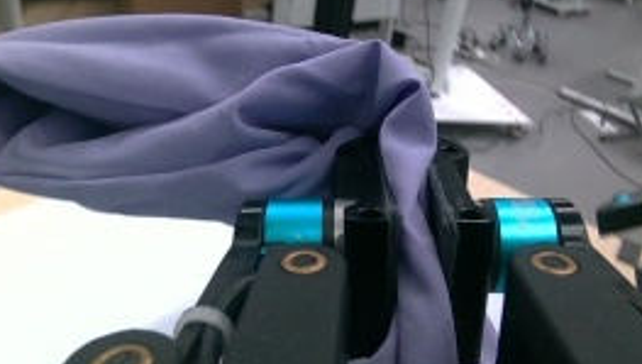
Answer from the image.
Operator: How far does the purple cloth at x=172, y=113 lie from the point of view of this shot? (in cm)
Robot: 11.4 centimetres
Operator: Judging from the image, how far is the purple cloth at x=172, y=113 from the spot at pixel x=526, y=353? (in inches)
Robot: 3.2 inches
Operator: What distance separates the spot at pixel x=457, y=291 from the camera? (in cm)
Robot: 8.4 centimetres
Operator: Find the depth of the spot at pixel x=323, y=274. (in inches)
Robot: 2.7 inches
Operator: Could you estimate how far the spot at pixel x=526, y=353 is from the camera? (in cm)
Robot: 7.0 centimetres
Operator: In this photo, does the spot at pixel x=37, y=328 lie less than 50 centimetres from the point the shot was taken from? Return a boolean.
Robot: true
